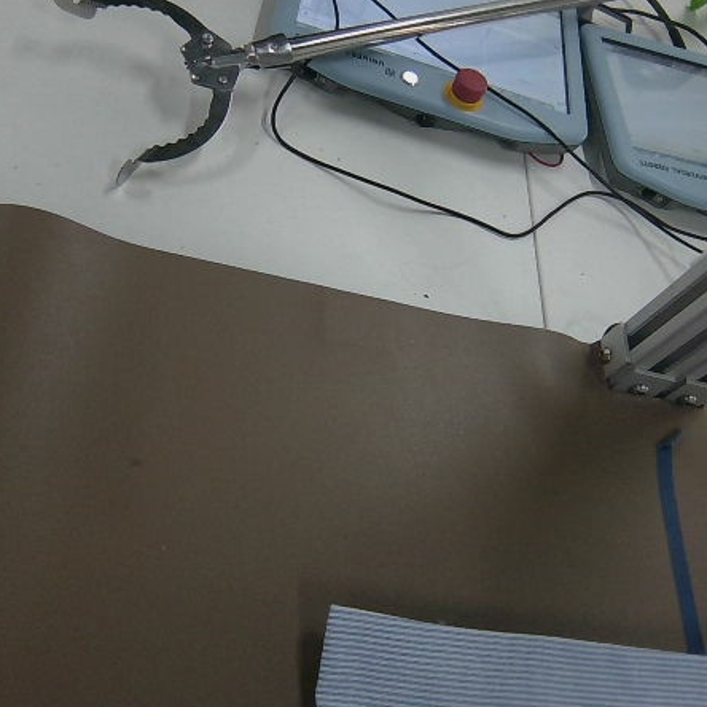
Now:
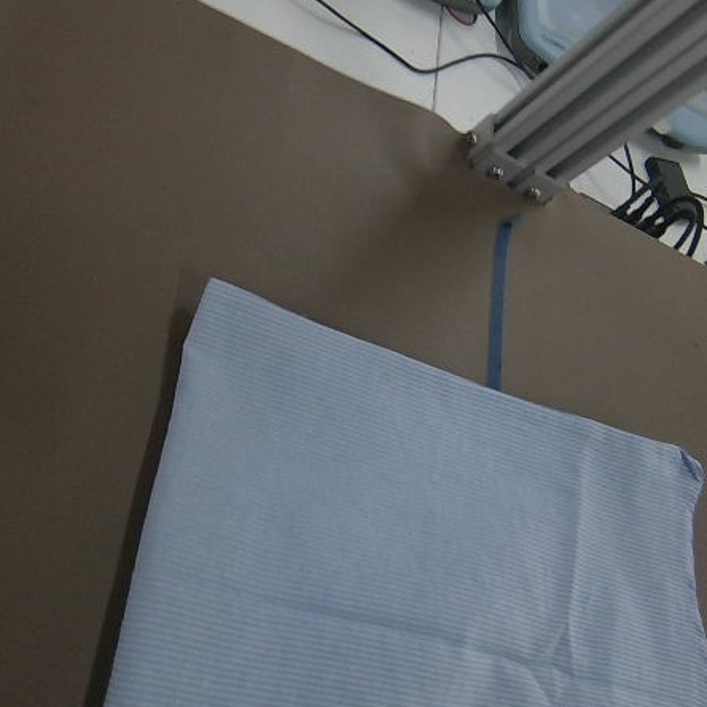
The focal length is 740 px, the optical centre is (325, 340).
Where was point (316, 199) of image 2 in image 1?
[445, 481]
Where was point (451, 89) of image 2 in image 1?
[553, 244]
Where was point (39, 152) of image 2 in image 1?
[145, 522]
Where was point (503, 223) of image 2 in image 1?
[661, 447]
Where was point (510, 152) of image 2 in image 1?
[653, 368]
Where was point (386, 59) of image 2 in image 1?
[477, 233]
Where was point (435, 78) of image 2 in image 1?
[534, 238]
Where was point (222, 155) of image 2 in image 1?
[335, 459]
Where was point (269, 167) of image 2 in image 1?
[388, 458]
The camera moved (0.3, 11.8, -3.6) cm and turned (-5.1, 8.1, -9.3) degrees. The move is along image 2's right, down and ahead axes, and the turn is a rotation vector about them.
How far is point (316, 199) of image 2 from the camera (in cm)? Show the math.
Same point in image 1: (445, 481)
Lens distortion: small
Corrected for the turn = (445, 481) rotated by (5.1, -8.1, 9.3) degrees = (320, 421)
Shift in y = 421 − 199 = 222 px
Pixels from centre = 421 − 340 = 81 px
Depth = (focal length × move down − pixels from centre × move ahead) ÷ shift = (740 × 11.8 − 81 × (-3.6)) ÷ 222 = (8732 − (-291.6)) ÷ 222 = 9023.6 ÷ 222 = 40.6 cm
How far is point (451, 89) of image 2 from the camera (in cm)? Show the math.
Same point in image 1: (553, 244)
Lens distortion: small
Corrected for the turn = (553, 244) rotated by (5.1, -8.1, 9.3) degrees = (462, 210)
Shift in y = 210 − 89 = 121 px
Pixels from centre = 210 − 340 = -130 px
Depth = (focal length × move down − pixels from centre × move ahead) ÷ shift = (740 × 11.8 − (-130) × (-3.6)) ÷ 121 = (8732 − 468) ÷ 121 = 8264 ÷ 121 = 68.3 cm
